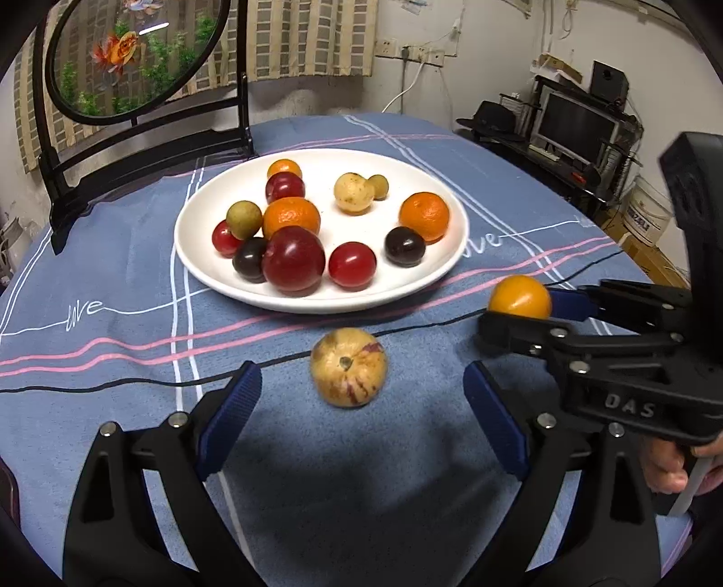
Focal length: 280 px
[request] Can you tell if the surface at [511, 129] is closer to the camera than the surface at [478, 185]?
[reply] nope
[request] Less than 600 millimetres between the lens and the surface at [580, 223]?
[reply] yep
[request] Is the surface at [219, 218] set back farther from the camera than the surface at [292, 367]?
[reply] yep
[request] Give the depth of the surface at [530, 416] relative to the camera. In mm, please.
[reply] approximately 68 millimetres
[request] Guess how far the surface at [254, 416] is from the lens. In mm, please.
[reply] approximately 129 millimetres
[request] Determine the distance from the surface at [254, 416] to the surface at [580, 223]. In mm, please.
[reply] approximately 440 millimetres
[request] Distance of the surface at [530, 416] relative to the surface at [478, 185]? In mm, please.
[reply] approximately 330 millimetres
